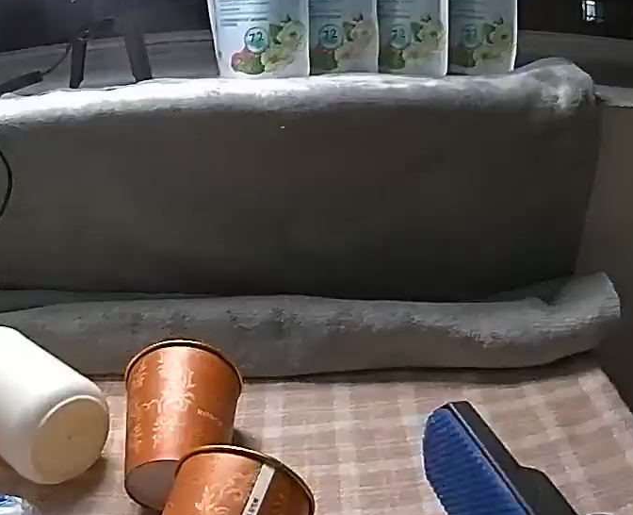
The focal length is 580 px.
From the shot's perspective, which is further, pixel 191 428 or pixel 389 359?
pixel 389 359

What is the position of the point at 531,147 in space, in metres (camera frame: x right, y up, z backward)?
(0.168, 0.080, -0.419)

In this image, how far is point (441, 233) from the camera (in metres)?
0.442

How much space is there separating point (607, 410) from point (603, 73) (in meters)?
1.056

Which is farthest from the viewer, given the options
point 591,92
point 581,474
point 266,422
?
point 591,92

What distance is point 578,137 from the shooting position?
0.417 meters

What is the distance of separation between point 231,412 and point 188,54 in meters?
0.923

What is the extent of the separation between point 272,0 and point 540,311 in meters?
0.329

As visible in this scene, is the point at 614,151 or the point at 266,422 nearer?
the point at 266,422

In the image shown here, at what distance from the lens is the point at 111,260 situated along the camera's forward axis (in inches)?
16.59

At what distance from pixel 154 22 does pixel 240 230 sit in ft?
2.788

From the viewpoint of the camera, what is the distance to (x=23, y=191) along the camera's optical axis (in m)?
0.392

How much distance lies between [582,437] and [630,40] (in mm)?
1192

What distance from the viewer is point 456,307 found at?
1.361 feet

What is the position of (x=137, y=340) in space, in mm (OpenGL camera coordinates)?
(-127, -61, -400)

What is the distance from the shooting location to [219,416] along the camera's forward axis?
0.309 meters

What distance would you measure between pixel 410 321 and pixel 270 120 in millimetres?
169

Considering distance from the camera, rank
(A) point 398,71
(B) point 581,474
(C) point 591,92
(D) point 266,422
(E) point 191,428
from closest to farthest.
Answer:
1. (E) point 191,428
2. (B) point 581,474
3. (D) point 266,422
4. (C) point 591,92
5. (A) point 398,71

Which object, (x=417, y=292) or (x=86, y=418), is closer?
(x=86, y=418)

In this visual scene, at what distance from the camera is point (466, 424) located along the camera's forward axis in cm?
10.2

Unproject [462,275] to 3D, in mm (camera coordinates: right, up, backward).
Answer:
(118, -15, -459)

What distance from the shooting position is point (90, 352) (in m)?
0.397

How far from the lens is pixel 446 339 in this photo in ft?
1.323
